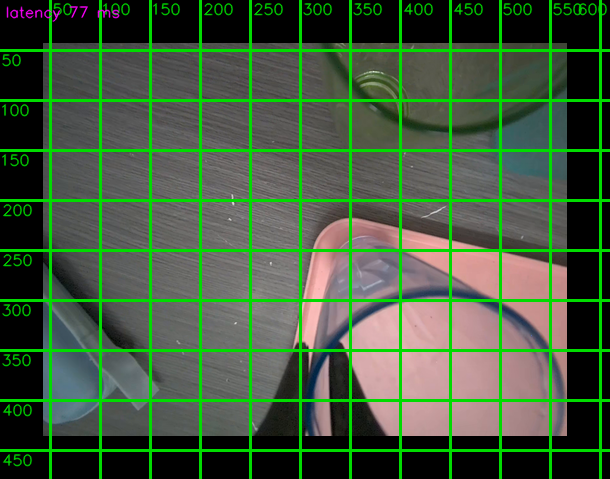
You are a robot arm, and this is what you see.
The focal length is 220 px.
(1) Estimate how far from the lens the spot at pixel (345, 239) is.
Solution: Looks like 8.0 inches.
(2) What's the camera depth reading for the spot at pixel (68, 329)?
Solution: Close to 8.9 inches.
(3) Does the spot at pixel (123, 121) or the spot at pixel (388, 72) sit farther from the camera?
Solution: The farther one is the spot at pixel (123, 121).
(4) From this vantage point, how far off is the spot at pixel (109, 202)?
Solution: I'd estimate 8.9 inches.
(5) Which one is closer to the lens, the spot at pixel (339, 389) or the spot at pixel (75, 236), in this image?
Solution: The spot at pixel (339, 389) is closer to the camera.
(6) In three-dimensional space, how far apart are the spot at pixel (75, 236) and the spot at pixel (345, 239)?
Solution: Looks like 10.8 inches.
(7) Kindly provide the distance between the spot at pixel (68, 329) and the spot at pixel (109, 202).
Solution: approx 4.6 inches
